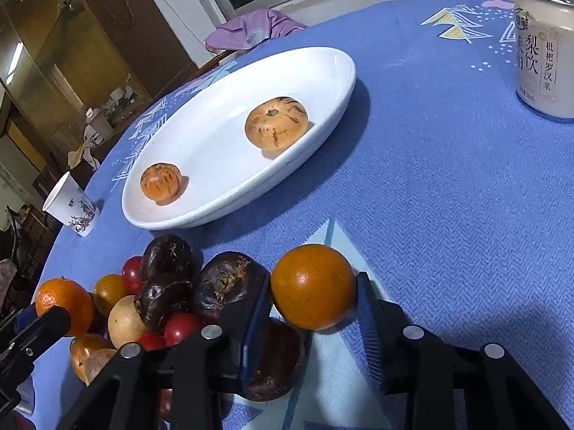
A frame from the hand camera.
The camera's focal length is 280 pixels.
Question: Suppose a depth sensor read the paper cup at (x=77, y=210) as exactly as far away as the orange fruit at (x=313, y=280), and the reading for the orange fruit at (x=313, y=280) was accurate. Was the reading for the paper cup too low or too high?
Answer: too low

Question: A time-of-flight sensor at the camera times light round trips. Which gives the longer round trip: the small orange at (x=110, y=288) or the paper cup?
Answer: the paper cup

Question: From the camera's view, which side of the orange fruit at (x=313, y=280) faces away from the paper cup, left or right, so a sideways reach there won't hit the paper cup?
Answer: right

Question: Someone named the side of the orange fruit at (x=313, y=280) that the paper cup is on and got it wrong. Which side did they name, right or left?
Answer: right

